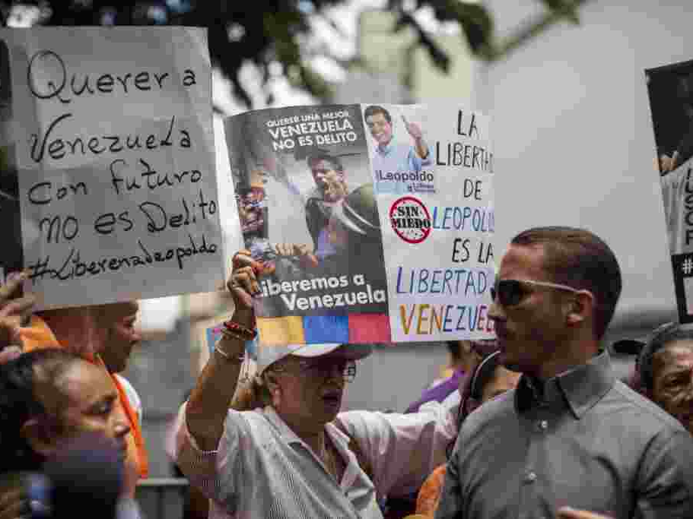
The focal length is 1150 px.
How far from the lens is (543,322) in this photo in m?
3.24

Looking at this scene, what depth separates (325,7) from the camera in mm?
8800

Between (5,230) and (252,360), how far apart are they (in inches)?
48.6

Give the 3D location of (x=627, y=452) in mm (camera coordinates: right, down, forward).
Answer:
(724, 498, 2966)

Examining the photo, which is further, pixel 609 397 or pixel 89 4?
pixel 89 4

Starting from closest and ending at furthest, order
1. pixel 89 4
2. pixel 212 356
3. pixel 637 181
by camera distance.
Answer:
pixel 212 356
pixel 89 4
pixel 637 181

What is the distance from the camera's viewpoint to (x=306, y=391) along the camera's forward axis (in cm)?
422

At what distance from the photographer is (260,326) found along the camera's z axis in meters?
3.94

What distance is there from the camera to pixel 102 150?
400cm

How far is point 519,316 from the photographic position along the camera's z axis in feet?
10.7

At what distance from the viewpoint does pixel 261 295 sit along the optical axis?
3965 mm

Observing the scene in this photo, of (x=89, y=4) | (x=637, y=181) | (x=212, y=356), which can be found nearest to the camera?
(x=212, y=356)

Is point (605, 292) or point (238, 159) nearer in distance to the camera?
point (605, 292)

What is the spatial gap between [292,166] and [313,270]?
38 cm

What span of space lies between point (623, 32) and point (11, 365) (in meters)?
15.1

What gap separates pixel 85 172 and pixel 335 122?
35.1 inches

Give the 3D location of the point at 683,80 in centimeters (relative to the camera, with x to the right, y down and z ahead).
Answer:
(113, -60, 384)

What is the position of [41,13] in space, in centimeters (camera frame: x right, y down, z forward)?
(-217, -175, 821)

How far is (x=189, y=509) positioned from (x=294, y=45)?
3777 millimetres

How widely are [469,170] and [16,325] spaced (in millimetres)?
1769

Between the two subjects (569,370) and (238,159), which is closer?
(569,370)

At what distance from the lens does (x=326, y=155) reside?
13.5ft

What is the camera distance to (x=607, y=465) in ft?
9.78
